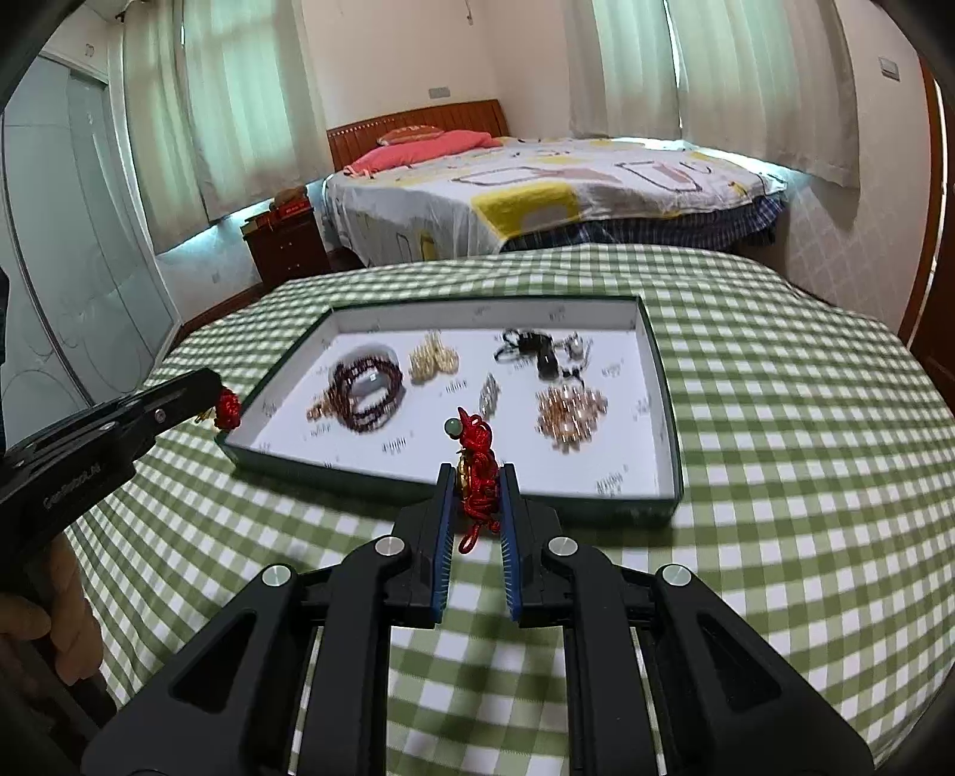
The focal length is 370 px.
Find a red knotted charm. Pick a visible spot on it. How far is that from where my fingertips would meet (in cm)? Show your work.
Where the fingertips would meet: pixel (480, 487), depth ≈ 12.9 cm
Red knotted charm: pixel (477, 466), depth ≈ 11.2 cm
Ahead = object depth - fingertip depth = 11.2 - 12.9 = -1.7 cm
Right of the fingertips ≈ -0.1 cm
Down from the fingertips ≈ -1.2 cm
Total distance = sqrt(ahead^2 + right^2 + down^2) = sqrt((-1.7)^2 + (-0.1)^2 + (-1.2)^2) = 2.1 cm
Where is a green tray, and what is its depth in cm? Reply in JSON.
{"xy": [668, 418], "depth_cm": 19.7}
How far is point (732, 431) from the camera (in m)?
0.21
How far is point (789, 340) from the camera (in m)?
0.28
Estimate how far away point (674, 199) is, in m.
0.75
